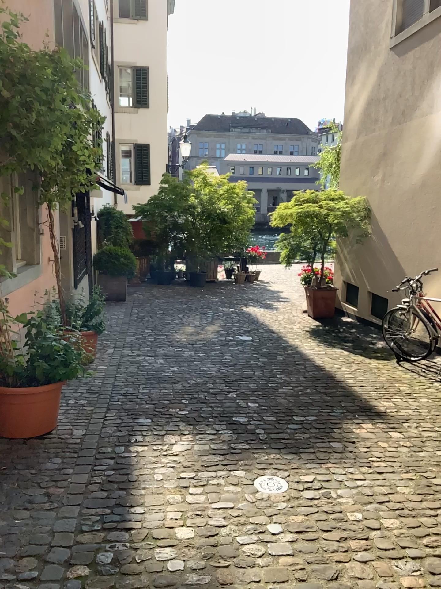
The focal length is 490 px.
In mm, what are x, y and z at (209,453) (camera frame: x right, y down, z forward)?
(-79, 1014, 3115)

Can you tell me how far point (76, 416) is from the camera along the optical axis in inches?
145

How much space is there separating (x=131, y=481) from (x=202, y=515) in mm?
524

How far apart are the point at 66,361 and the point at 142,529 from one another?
4.99 ft

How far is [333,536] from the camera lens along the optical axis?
2291mm

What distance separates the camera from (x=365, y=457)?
313 centimetres

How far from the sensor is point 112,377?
4.68m

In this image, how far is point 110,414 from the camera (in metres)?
3.74

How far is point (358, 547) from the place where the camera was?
2.21 m

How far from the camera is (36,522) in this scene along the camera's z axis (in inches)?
91.6

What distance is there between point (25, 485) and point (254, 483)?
1253 mm

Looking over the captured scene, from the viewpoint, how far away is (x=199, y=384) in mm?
4578

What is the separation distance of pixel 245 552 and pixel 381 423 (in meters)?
1.98

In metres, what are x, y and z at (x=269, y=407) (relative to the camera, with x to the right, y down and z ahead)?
(0.39, 0.94, 4.03)

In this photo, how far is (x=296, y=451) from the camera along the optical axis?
320 centimetres

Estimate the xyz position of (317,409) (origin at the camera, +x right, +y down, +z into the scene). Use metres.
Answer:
(0.78, 0.95, 4.03)
